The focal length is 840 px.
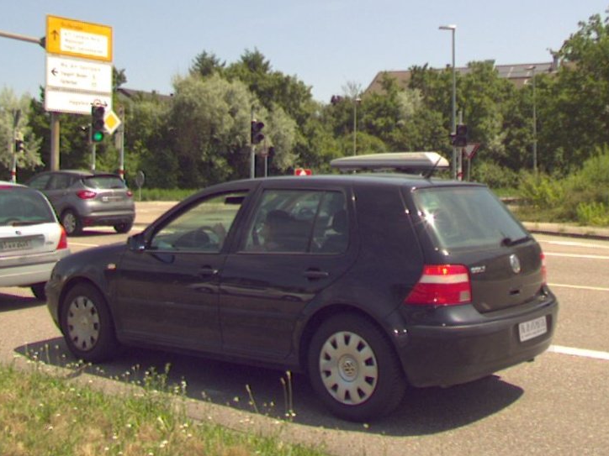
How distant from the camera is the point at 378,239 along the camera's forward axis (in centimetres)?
484

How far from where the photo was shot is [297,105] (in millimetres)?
65517

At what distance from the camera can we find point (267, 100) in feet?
211

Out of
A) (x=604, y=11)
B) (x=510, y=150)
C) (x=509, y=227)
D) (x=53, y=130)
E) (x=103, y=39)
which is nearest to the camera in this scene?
(x=509, y=227)

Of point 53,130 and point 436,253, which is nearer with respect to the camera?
point 436,253

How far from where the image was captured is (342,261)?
16.4ft

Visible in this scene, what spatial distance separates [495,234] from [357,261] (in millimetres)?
845

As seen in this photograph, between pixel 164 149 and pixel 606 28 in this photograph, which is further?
pixel 164 149

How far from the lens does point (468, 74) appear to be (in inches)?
3123

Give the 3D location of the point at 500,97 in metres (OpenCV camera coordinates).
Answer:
(17.82, -11.65, 76.56)

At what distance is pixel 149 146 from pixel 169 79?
520 centimetres

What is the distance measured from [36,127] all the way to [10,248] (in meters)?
51.7

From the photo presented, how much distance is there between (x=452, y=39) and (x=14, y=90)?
3768 cm

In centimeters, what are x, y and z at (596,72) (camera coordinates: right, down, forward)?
(1330, -693, 3836)

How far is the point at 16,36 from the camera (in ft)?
85.8

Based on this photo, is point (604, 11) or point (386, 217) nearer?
point (386, 217)

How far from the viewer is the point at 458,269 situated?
4736 millimetres

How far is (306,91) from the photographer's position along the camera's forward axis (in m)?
65.5

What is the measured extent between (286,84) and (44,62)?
39.2 metres

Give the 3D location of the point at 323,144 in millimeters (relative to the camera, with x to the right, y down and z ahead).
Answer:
(1480, -6726, 68230)

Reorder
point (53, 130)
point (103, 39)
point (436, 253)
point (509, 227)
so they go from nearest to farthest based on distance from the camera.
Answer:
1. point (436, 253)
2. point (509, 227)
3. point (103, 39)
4. point (53, 130)

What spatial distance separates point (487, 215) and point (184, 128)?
57929 millimetres

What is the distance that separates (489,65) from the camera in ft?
252
